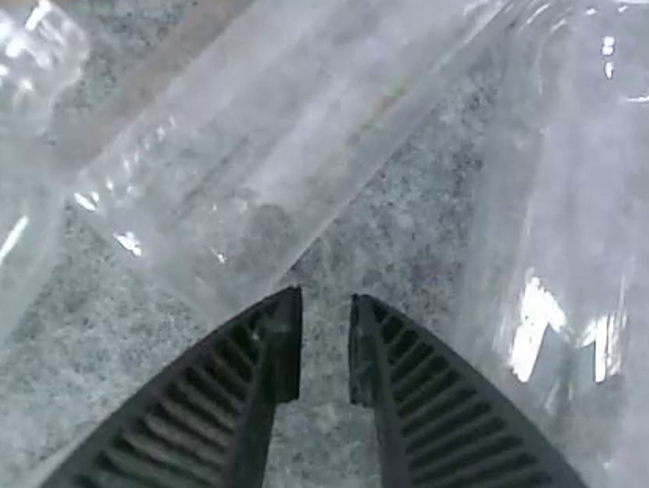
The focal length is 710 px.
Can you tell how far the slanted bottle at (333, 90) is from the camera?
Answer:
5.8 inches.
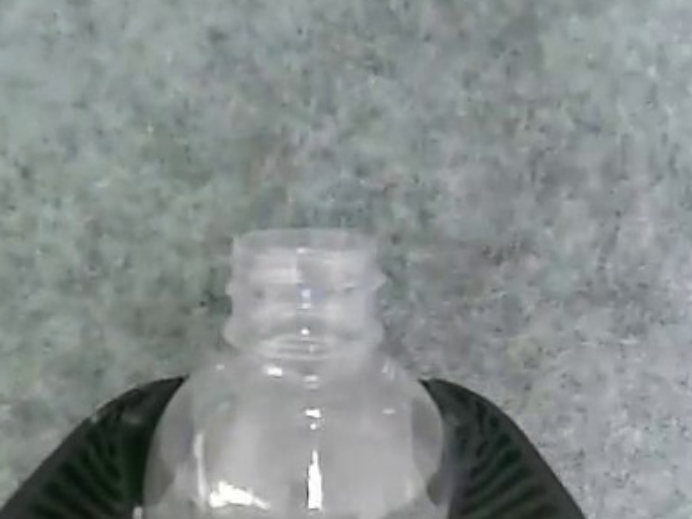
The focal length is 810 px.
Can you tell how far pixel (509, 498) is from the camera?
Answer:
4.0 inches.
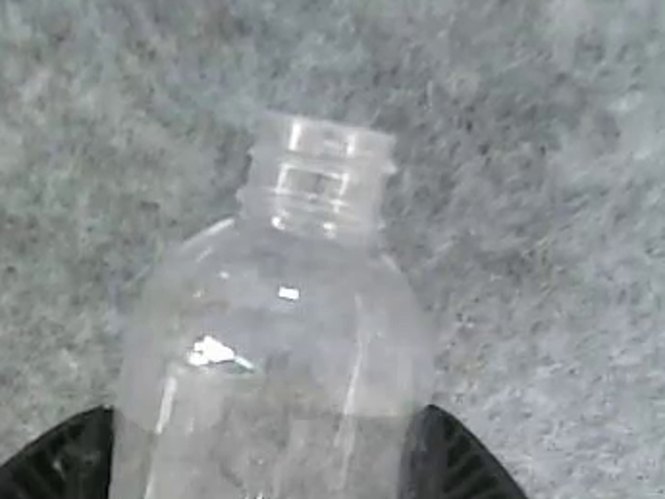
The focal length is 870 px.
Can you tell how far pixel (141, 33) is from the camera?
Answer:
5.3 inches.
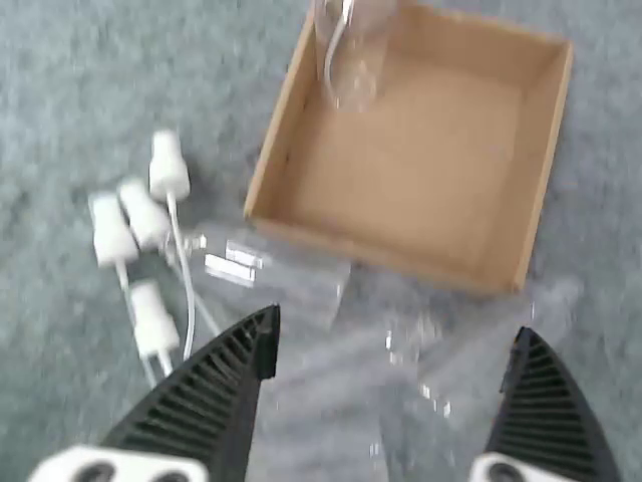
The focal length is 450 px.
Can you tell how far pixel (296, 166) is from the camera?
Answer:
12.1 inches.
